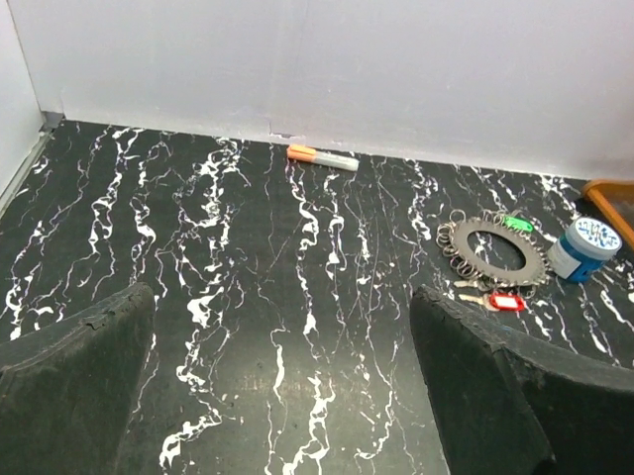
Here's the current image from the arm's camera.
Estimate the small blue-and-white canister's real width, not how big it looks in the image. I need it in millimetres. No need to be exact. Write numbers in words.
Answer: Sixty-one millimetres.
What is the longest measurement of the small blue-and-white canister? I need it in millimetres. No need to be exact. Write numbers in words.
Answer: Ninety-two millimetres.
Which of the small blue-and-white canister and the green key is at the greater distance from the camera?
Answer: The green key.
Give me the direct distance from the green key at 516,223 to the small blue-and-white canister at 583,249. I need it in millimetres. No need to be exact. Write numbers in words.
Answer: One hundred nineteen millimetres.
